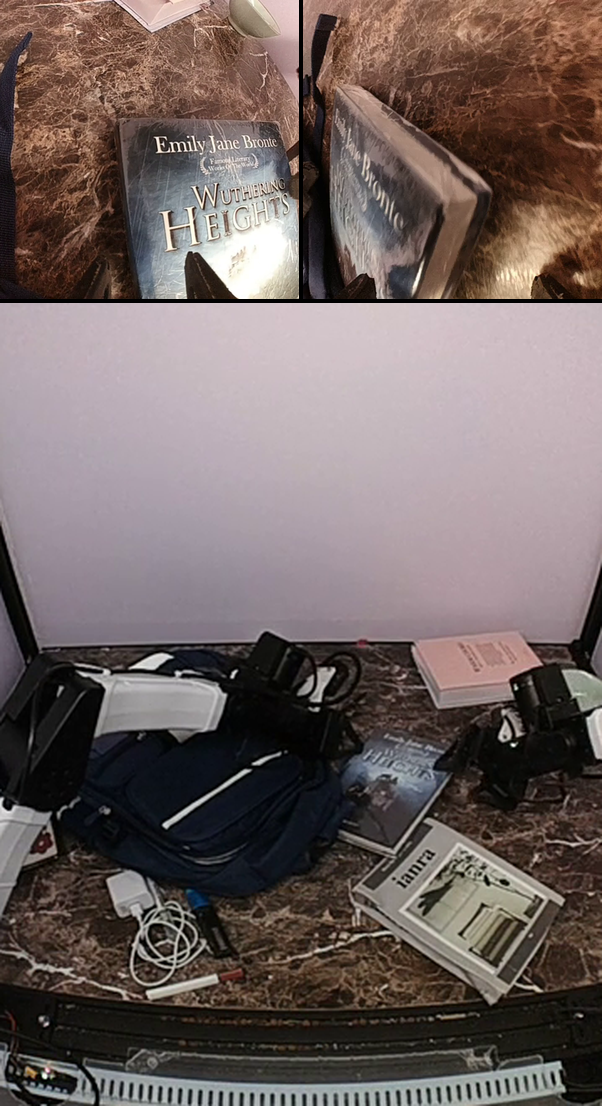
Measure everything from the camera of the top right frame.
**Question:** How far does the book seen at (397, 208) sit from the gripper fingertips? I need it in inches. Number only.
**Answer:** 1.8

